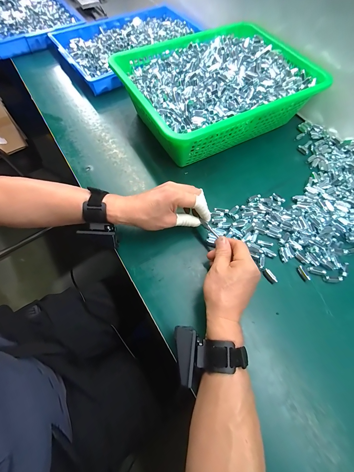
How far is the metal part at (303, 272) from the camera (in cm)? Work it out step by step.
Endpoints: (298, 266), (309, 281)
Actual size ≈ 3.2 cm
Size in pixels = √((309 − 298)² + (281 − 266)²) = 19 px
Focal length ≈ 220 px
Depth = focal length × actual size / size in pixels = 220 × 3.2 / 19 = 37.1 cm
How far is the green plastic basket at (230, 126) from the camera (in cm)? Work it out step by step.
Endpoints: (156, 139), (323, 69)
Actual size ≈ 41.9 cm
Size in pixels = √((323 − 156)² + (139 − 69)²) = 181 px
Depth = focal length × actual size / size in pixels = 220 × 41.9 / 181 = 50.9 cm
